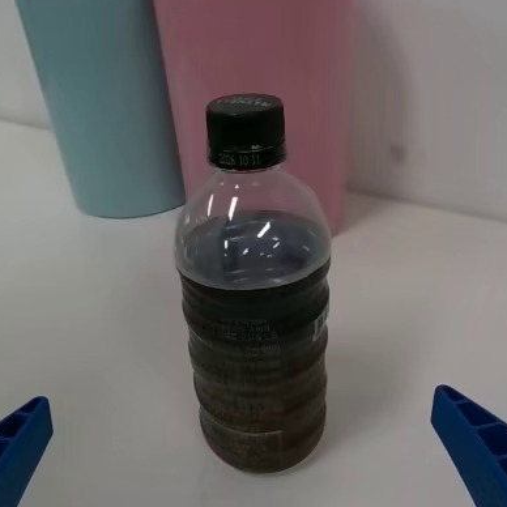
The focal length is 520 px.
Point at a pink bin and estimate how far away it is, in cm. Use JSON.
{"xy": [293, 29], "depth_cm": 34.5}
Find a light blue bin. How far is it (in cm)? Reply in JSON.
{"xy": [97, 55], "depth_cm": 43.0}
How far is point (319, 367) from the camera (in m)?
0.245
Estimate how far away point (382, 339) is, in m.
0.343
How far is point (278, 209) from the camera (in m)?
0.205
